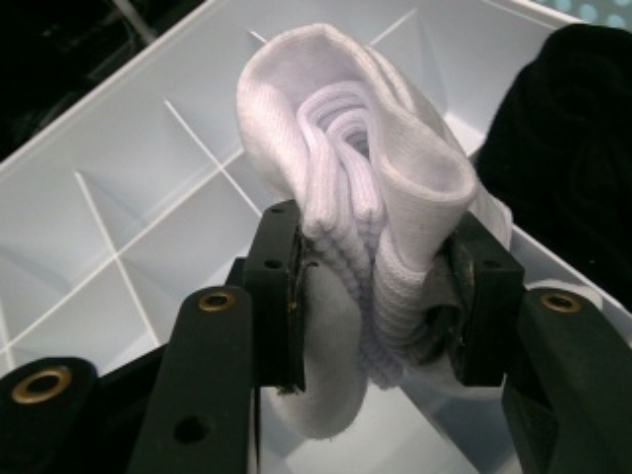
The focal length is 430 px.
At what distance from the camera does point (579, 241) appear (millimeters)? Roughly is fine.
131
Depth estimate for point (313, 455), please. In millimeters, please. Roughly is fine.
181
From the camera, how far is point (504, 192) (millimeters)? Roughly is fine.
149
